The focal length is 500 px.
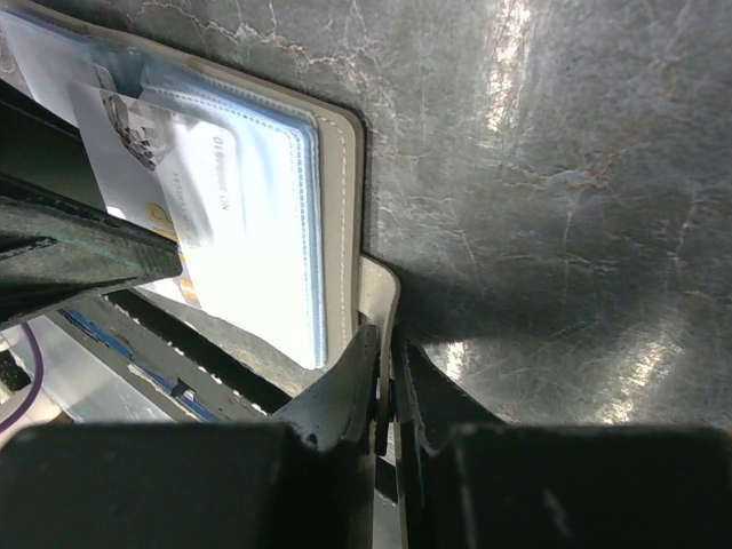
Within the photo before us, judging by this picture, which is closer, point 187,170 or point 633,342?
point 633,342

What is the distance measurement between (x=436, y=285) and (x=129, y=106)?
0.100 meters

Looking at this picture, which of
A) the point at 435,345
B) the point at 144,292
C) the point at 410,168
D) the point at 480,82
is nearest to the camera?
the point at 480,82

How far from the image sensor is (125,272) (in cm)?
15.8

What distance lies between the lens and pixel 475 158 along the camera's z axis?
10.1cm

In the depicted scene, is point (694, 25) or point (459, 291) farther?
point (459, 291)

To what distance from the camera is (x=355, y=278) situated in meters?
0.144

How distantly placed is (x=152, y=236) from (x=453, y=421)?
4.62 inches

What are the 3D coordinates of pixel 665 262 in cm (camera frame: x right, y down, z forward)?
(5.5, -0.2, 8.8)

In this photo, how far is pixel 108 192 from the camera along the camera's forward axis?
0.176m

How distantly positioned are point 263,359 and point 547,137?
0.175m

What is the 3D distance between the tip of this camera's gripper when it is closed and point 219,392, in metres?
0.182

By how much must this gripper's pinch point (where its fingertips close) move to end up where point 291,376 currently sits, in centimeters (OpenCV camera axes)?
(-3.9, 2.8, 7.2)

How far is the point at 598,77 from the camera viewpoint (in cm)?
7.9

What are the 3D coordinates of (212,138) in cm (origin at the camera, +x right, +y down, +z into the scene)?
(-4.1, -3.6, 13.3)

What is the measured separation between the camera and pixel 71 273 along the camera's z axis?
0.500 ft

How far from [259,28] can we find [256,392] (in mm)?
197

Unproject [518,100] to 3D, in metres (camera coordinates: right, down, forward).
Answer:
(0.028, -0.032, 0.089)

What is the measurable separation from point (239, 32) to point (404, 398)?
0.317ft

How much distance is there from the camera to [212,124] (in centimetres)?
13.1

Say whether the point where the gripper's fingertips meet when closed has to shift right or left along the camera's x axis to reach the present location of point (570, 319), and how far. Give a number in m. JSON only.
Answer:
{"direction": "right", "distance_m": 0.040}

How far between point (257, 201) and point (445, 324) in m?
0.062

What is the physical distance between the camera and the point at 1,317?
0.495 ft

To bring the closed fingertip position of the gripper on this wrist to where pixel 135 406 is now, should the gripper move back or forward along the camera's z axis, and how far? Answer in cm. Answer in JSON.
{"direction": "forward", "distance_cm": 31.7}

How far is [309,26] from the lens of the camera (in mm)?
109

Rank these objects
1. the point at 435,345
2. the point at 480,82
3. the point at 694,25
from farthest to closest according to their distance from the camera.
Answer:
1. the point at 435,345
2. the point at 480,82
3. the point at 694,25

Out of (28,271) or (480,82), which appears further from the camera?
(28,271)
